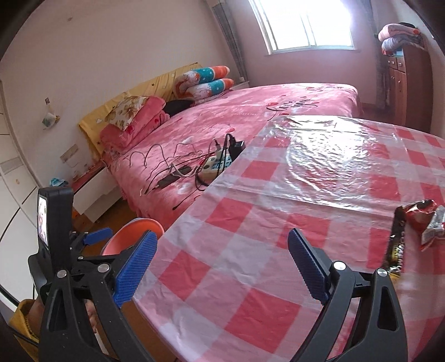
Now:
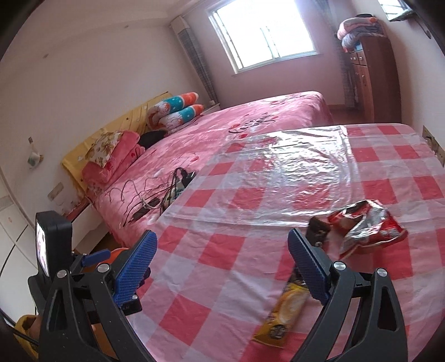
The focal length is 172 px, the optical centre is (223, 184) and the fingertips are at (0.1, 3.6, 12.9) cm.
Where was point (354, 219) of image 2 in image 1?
[428, 214]
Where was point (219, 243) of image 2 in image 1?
[300, 225]
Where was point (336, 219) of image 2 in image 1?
[411, 213]
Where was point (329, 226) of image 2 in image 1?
[405, 218]
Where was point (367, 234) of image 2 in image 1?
[442, 227]
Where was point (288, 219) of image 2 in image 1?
[368, 205]
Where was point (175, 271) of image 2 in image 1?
[243, 257]
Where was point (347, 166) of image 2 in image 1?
[407, 165]
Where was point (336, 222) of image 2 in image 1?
[411, 215]
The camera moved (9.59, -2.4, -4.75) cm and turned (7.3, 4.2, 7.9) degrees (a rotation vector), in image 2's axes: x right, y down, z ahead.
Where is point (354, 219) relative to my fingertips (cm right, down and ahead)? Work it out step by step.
Match in image 1: (428, 214)
Lens distortion: too large to triangulate
Depth: about 14.8 cm
Right of the camera: about 14.6 cm
Down from the camera: about 3.9 cm
Offset = (right, down, depth) - fingertips = (14.6, 3.9, 14.8) - (0.1, 3.6, 12.9) = (14.5, 0.3, 1.9) cm
Between the fingers? no
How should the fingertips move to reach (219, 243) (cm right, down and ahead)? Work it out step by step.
Match in image 1: (300, 225)
Lens distortion: too large to triangulate
Depth: about 24.3 cm
Right of the camera: about -0.7 cm
Down from the camera: about 8.7 cm
Offset = (right, down, depth) - fingertips = (-0.7, 8.7, 24.3) - (0.1, 3.6, 12.9) = (-0.8, 5.1, 11.4) cm
Between the fingers? no
